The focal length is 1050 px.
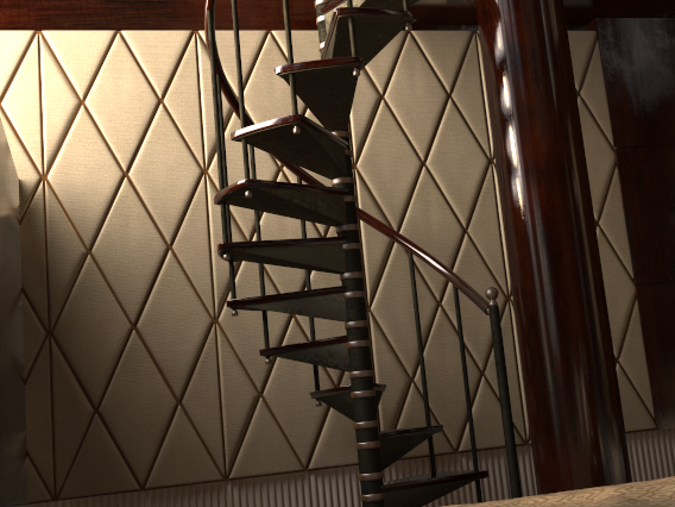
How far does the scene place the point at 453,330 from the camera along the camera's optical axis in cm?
428

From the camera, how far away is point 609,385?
3378mm

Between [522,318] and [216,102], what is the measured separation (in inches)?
49.9

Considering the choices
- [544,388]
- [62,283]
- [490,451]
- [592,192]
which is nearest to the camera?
[544,388]

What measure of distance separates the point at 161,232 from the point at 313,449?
1.01 metres

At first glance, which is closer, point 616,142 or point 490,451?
point 490,451

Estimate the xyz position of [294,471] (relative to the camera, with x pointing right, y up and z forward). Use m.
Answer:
(-0.16, -0.82, 4.06)

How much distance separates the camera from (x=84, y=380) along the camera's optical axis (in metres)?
3.93

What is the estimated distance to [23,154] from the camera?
4.02m

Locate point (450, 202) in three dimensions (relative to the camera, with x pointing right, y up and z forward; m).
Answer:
(0.47, 0.21, 4.37)

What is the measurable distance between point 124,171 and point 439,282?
1.32m

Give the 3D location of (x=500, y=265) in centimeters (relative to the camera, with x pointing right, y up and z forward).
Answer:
(68, -5, 437)

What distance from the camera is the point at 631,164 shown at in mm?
4570

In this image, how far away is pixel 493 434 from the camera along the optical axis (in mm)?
4234

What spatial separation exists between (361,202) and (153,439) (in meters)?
1.22

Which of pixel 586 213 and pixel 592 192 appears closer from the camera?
pixel 586 213

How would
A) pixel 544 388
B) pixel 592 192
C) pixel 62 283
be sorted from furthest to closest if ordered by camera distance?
1. pixel 592 192
2. pixel 62 283
3. pixel 544 388

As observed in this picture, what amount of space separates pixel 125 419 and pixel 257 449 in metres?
0.50

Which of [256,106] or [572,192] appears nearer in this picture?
[572,192]

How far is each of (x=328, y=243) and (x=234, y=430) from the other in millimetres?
875

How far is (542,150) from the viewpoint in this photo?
3460mm

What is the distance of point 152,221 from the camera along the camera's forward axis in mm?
4097

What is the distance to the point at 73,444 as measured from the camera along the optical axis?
12.8 feet
